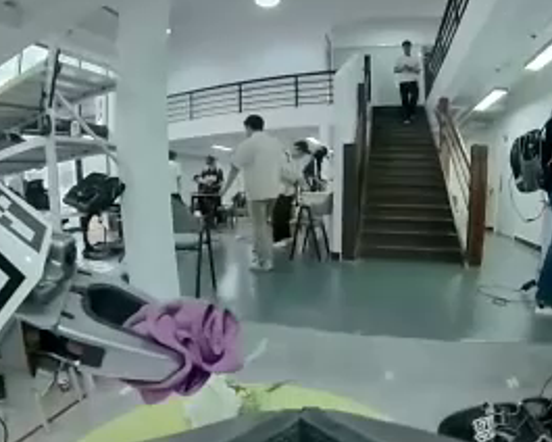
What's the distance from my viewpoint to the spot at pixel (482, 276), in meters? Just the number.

2.55

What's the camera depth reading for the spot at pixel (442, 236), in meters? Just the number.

3.34

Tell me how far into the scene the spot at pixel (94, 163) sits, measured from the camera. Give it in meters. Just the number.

7.06

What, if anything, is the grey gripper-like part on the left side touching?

It is touching a crumpled purple cloth, which is bunched up at its end.

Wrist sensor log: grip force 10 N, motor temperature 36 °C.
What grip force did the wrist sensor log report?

10 N

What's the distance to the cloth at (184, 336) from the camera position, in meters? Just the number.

0.23

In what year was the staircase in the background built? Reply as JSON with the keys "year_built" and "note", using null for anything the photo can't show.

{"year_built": null, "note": "The photo can't show when the staircase was built."}

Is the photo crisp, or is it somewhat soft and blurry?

The photo is somewhat soft and blurry, with little fine detail.

